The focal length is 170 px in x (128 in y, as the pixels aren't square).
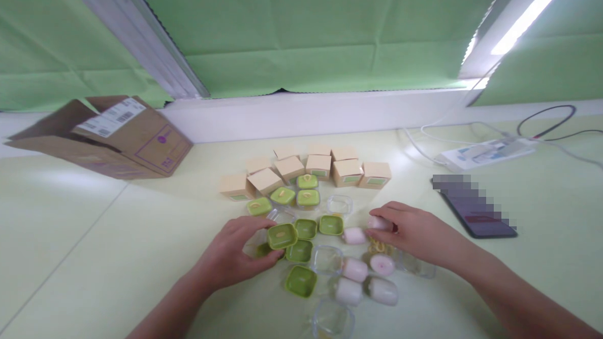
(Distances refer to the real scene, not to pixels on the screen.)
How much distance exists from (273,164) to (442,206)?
36.8 centimetres

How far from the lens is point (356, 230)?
284 millimetres

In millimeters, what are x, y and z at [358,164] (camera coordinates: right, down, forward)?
(121, -15, 345)

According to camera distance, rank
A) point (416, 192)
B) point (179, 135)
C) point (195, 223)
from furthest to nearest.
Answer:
point (179, 135) > point (195, 223) > point (416, 192)

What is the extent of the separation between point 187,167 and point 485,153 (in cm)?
73.8

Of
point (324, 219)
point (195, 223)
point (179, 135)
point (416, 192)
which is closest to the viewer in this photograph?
point (324, 219)

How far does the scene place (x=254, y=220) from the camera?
256 mm

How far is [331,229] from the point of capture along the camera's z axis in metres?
0.32

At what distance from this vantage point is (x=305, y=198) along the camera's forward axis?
319mm

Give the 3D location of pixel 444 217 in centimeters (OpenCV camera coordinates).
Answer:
(27.9, 12.5, 31.5)

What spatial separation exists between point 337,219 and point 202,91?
0.57 metres

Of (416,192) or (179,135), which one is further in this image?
(179,135)

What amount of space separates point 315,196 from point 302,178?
57 millimetres

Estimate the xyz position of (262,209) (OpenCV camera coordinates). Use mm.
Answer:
(-73, 100, 317)

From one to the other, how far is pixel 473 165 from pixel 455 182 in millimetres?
86

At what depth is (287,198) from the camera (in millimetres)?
333

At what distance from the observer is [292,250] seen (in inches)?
11.68

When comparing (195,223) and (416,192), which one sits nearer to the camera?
(416,192)

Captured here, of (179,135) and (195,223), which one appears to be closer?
(195,223)

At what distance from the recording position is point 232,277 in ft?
0.72

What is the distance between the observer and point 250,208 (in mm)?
317

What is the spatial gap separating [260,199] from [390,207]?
23.0 cm

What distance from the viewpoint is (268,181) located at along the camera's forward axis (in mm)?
333
